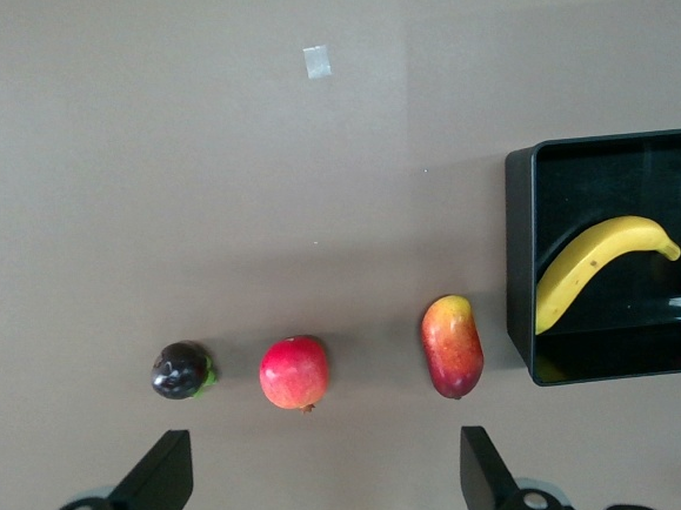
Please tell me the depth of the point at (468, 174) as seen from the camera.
50.0cm
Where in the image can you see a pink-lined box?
No pink-lined box in this image
